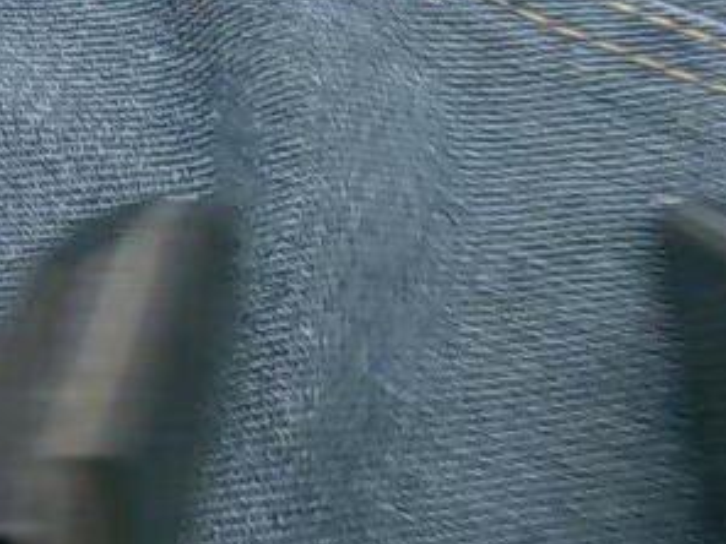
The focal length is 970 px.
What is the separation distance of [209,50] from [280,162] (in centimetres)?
1.5

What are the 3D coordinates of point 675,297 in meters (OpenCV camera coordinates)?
(0.031, 0.002, 0.095)

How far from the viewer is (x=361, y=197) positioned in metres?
0.10

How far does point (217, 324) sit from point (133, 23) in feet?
0.12

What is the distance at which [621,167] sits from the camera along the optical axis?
10.1cm

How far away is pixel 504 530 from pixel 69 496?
4.4cm

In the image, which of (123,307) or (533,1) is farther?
(533,1)

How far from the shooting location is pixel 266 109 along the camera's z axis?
9.8cm

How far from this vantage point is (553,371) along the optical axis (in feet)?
0.31

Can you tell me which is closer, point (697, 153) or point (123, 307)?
point (123, 307)

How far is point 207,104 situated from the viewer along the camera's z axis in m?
0.10

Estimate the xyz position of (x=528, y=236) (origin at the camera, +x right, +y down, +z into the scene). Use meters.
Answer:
(0.017, -0.004, 0.099)

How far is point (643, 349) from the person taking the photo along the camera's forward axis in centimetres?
9.5

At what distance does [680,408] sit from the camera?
0.09 meters

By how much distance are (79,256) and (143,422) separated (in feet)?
0.06

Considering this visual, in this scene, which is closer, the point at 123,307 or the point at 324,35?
the point at 123,307

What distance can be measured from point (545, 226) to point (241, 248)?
0.03 m

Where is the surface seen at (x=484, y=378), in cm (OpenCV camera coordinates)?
(1.2, 1.0, 9.4)

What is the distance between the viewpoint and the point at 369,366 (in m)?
0.09

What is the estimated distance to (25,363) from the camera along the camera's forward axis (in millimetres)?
66

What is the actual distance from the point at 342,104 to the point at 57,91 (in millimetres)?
29
